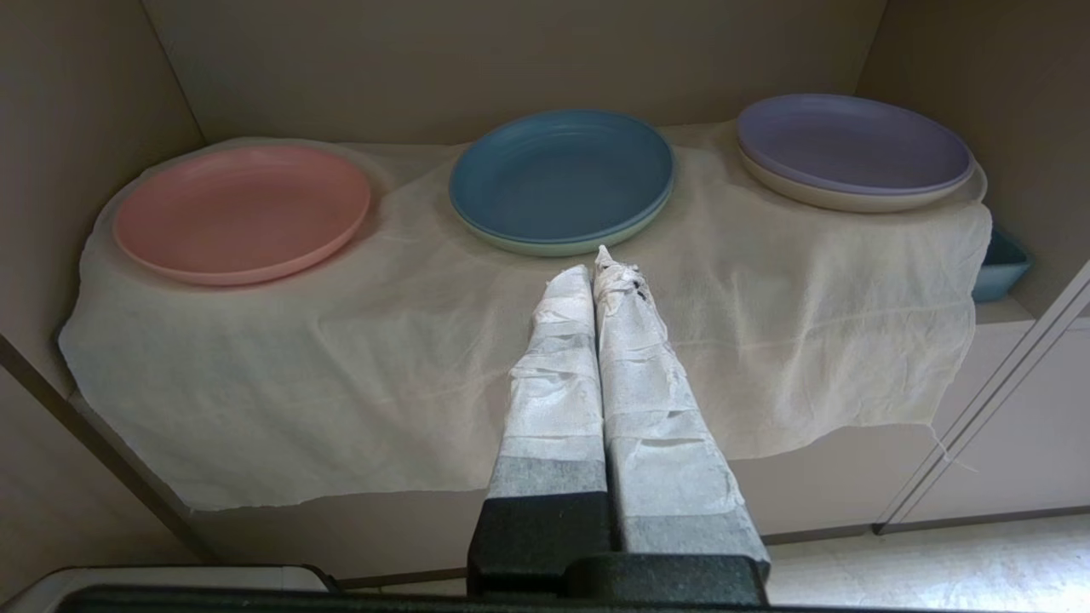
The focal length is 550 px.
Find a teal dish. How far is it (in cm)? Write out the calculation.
Position in the image: (1001, 264)
Endpoints: (995, 301), (1015, 238)
Apparent size = sqrt((1015 - 995)**2 + (301 - 238)**2) = 66 px
Physical size ~ 5.7 cm
Depth = focal length * physical size / apparent size = 550 * 5.7 / 66 = 47.5 cm
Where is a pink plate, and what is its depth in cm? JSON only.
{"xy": [243, 212], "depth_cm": 48.8}
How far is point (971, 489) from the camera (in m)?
0.68
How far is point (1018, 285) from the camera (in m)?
0.48
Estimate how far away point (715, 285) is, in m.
0.43
